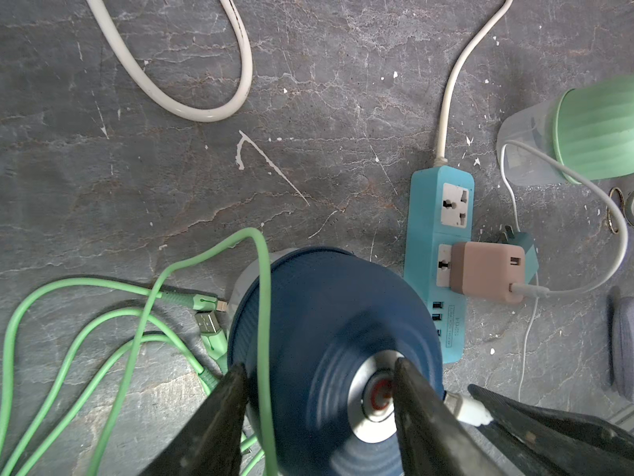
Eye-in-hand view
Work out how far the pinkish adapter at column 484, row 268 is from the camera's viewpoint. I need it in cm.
Roughly 20.0 cm.

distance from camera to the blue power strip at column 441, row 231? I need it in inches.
I'd estimate 8.8 in.

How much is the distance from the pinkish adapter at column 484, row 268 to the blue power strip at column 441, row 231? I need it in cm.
About 4.1 cm, straight-line.

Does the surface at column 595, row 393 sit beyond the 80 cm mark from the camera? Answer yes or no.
No

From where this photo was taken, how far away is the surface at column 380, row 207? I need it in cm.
Roughly 23.2 cm from the viewpoint.

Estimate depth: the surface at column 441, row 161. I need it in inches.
9.5 in, roughly.

